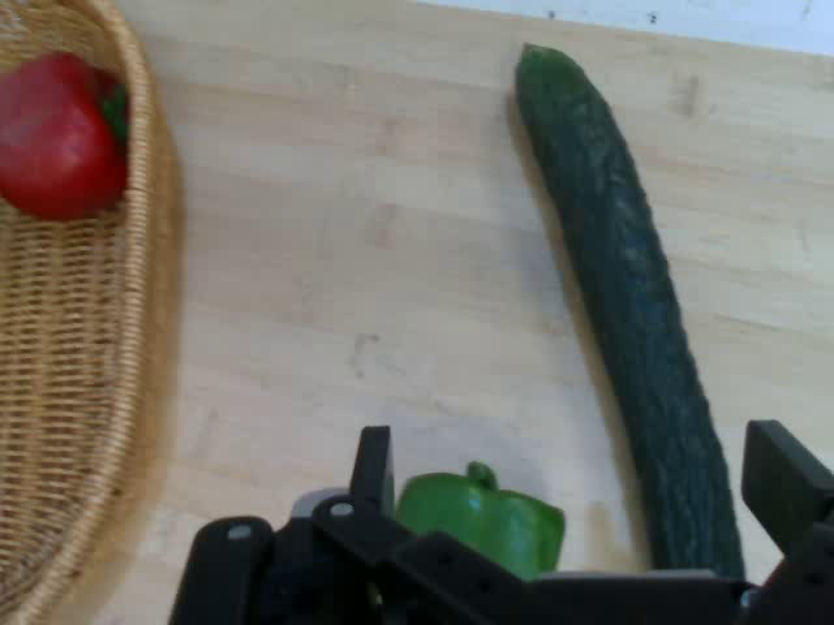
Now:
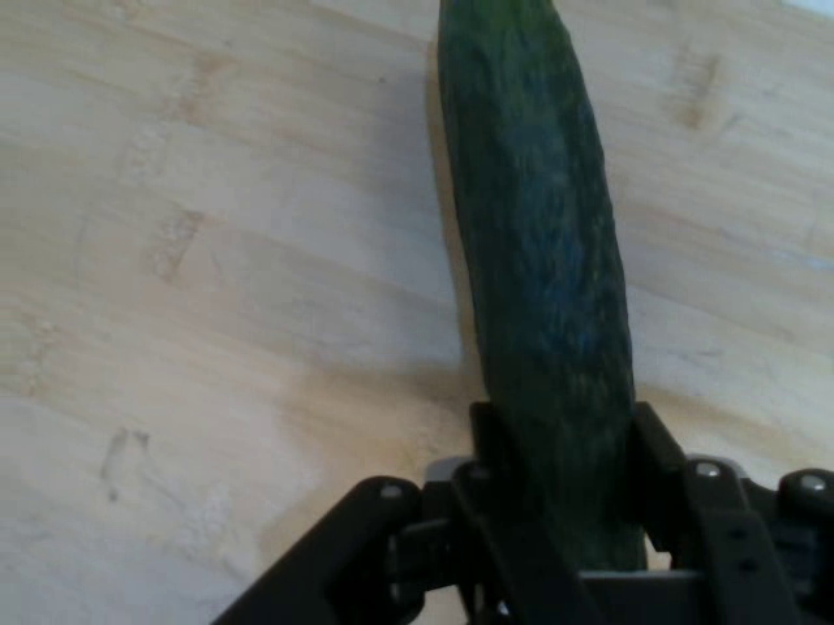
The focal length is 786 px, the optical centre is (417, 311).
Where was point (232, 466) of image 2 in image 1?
[434, 346]
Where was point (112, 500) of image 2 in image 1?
[360, 378]
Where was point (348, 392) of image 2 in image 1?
[500, 294]
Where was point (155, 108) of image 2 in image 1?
[359, 151]
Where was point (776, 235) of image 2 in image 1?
[750, 168]
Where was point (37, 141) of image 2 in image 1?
[288, 179]
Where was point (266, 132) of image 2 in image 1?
[428, 155]
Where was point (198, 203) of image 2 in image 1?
[392, 200]
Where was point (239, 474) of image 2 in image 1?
[438, 350]
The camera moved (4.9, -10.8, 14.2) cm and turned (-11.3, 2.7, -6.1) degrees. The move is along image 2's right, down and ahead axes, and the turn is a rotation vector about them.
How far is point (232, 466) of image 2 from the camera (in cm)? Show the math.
Match in image 1: (434, 346)
Lens distortion: small
With the camera's turn undone = (434, 346) rotated by (11.3, -2.7, 6.1) degrees = (401, 190)
Shift in y = 190 - 466 = -276 px
Pixels from centre = 190 - 311 = -121 px
Depth = (focal length * move down - pixels from centre * move ahead) / shift = (786 * (-10.8) - (-121) * 14.2) / (-276) = (-8488.8 - (-1718.2)) / (-276) = -6770.6 / (-276) = 24.5 cm
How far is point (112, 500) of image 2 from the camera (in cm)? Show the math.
Match in image 1: (360, 378)
Lens distortion: small
With the camera's turn undone = (360, 378) rotated by (11.3, -2.7, 6.1) degrees = (324, 214)
Shift in y = 214 - 500 = -286 px
Pixels from centre = 214 - 311 = -97 px
Depth = (focal length * move down - pixels from centre * move ahead) / shift = (786 * (-10.8) - (-97) * 14.2) / (-286) = (-8488.8 - (-1377.4)) / (-286) = -7111.4 / (-286) = 24.9 cm
